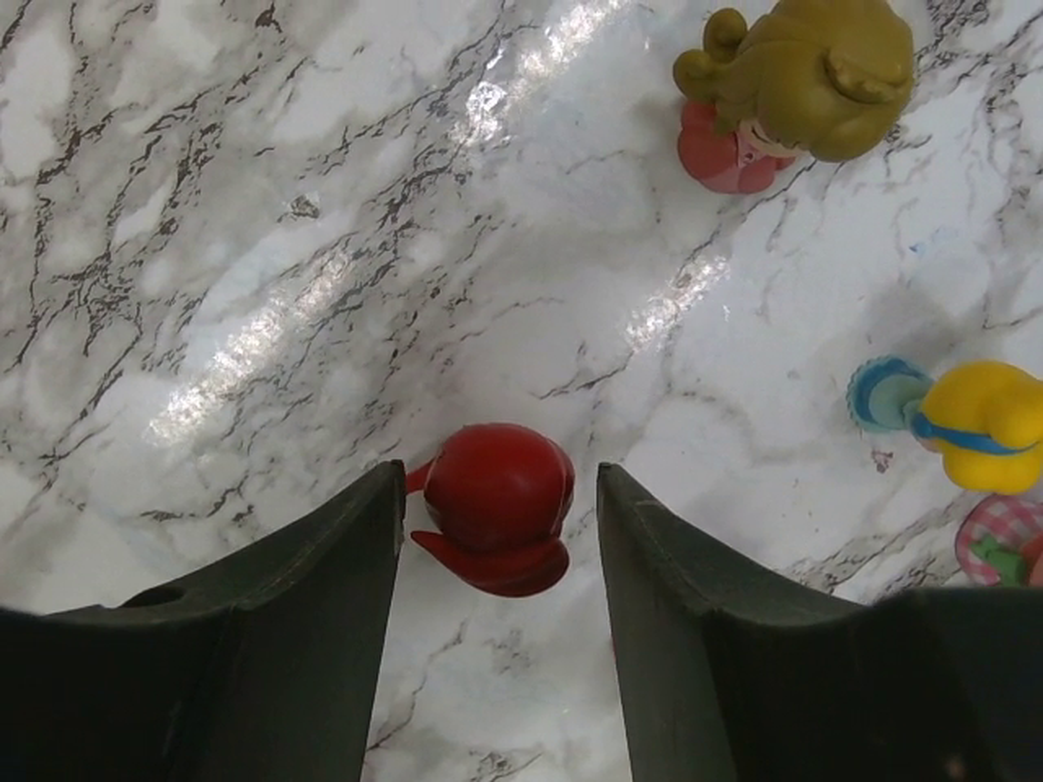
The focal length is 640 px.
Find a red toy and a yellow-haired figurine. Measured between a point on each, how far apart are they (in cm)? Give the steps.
Red toy: at (497, 484), depth ≈ 13.5 cm
Yellow-haired figurine: at (975, 416), depth ≈ 14.9 cm
Gap in the image plane ≈ 11.3 cm
Depth gap = 14.9 - 13.5 = 1.4 cm
Total distance = sqrt(gap in the image plane^2 + depth gap^2) = sqrt(11.3^2 + 1.4^2) = 11.4 cm
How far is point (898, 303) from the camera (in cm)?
18.7
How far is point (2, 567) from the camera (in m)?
0.170
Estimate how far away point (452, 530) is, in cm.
13.9
